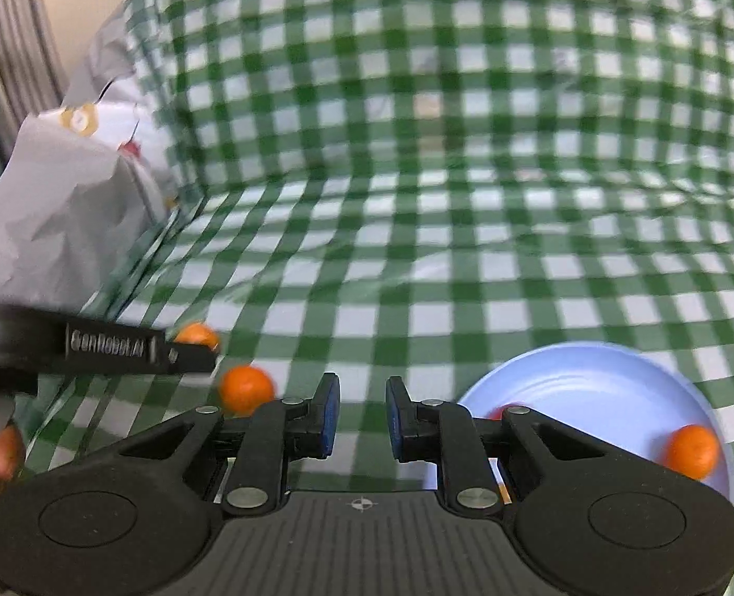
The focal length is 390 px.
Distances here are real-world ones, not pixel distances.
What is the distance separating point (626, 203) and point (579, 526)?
44.7cm

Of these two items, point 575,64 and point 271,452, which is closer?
point 271,452

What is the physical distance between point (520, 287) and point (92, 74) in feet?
2.220

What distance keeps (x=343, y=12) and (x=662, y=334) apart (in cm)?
48.9

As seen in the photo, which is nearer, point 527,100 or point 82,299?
point 82,299

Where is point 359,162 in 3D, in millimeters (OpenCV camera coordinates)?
(-9, -180, 496)

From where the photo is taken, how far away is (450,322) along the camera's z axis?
0.306 m

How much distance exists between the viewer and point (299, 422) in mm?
97

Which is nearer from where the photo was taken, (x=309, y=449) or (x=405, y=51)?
(x=309, y=449)

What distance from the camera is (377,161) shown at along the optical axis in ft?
1.620

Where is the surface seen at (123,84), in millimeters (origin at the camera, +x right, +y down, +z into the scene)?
(-364, -319, 436)

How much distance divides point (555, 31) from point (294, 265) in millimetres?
432

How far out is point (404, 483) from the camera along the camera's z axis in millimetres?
218

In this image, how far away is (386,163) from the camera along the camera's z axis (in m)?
0.493

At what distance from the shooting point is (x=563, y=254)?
0.338 m

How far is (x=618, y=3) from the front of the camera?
0.315 meters

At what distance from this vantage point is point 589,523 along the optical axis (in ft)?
0.151

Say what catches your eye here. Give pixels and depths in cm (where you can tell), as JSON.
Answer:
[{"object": "orange fruit", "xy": [693, 452]}, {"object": "pale blue plate", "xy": [590, 376], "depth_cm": 23.4}, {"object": "crumpled grey-white bag", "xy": [54, 194], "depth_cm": 31.0}]
